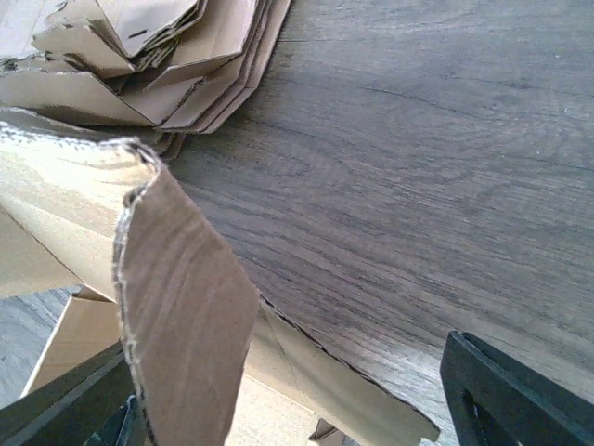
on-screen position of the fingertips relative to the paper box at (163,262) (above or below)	Below
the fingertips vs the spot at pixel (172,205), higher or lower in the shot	Lower
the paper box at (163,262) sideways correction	Left 0.021 metres
